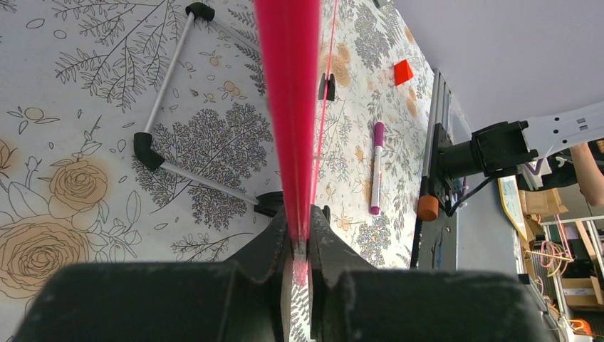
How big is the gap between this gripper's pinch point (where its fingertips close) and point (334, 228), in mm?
179

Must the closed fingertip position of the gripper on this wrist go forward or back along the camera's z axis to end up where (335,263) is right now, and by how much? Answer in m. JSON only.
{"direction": "back", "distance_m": 0.071}

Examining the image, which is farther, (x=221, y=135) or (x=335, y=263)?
(x=221, y=135)

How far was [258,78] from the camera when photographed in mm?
297

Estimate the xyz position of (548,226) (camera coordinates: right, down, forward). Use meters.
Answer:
(3.013, 0.648, 3.729)

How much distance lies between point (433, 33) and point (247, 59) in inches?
23.60

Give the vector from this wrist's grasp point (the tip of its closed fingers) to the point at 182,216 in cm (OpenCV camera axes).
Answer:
(-8.0, 1.0, 5.9)

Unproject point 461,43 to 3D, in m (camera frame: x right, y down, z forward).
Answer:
(0.372, -0.307, 0.715)

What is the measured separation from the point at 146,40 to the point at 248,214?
0.494ft

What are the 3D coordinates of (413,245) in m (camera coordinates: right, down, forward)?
(0.158, 0.102, 0.439)

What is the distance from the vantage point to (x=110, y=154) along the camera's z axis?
186 millimetres

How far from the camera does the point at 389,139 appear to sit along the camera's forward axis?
472 millimetres

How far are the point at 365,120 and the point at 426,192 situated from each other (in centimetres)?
17.5

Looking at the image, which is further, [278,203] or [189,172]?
[278,203]

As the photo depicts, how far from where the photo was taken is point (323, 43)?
402 mm

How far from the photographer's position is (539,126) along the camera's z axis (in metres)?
0.46

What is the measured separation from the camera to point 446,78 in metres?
0.79

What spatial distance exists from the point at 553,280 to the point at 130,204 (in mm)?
4348

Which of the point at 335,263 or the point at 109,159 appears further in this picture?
the point at 109,159

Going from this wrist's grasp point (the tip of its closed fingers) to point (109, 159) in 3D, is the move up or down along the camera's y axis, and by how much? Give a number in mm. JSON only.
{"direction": "up", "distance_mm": 28}

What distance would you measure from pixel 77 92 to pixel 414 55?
649mm

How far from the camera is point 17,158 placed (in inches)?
6.09

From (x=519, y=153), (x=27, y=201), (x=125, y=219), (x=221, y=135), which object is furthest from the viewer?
(x=519, y=153)

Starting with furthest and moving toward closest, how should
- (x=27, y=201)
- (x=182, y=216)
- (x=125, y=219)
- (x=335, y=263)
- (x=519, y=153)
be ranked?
(x=519, y=153)
(x=182, y=216)
(x=125, y=219)
(x=27, y=201)
(x=335, y=263)

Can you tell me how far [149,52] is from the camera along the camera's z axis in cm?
22.2

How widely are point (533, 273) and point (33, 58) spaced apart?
13.478ft

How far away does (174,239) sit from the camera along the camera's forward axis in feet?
0.66
